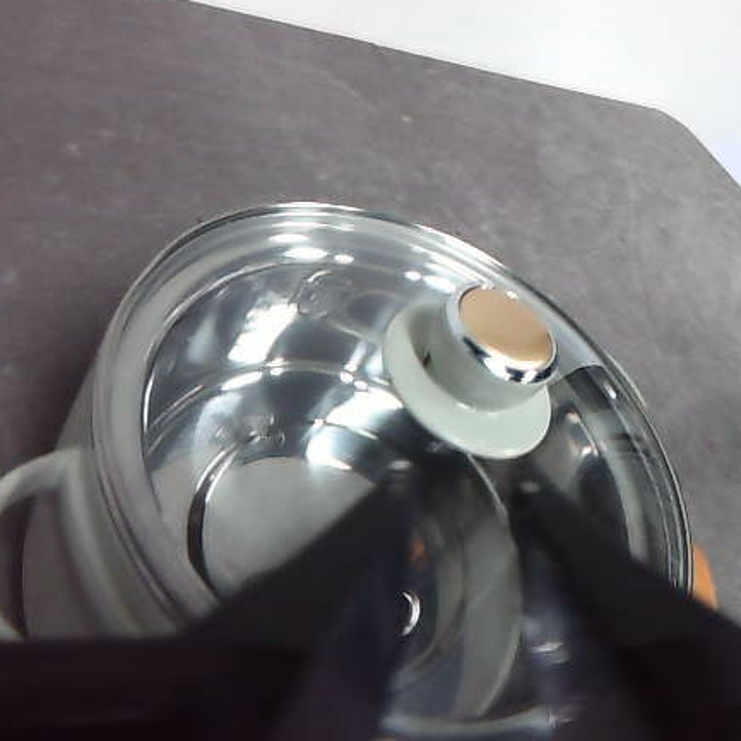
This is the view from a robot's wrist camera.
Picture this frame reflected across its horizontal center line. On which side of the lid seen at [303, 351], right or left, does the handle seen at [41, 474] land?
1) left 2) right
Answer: 1) left
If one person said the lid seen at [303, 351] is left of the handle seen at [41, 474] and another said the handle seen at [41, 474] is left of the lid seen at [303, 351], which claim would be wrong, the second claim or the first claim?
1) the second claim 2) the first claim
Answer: 2) the first claim
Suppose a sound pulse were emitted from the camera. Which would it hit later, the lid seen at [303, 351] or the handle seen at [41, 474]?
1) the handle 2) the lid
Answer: 2) the lid
